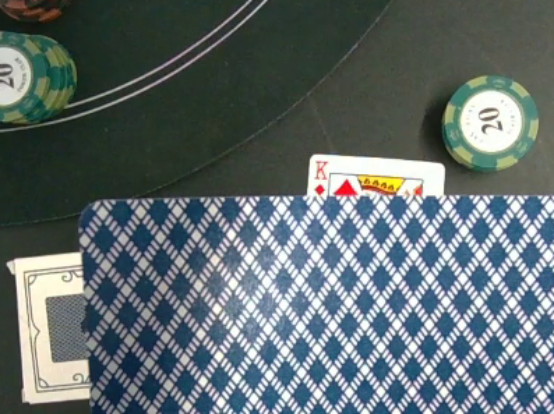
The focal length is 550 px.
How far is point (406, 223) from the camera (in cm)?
6.9
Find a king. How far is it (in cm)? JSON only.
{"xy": [374, 181], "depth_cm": 25.0}
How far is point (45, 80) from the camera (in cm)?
23.8
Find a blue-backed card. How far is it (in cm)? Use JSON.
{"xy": [330, 381], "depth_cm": 6.9}
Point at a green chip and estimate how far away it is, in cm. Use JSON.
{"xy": [490, 124], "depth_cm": 23.3}
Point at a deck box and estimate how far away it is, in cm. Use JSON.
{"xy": [50, 325], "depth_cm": 23.7}
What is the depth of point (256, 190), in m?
0.25
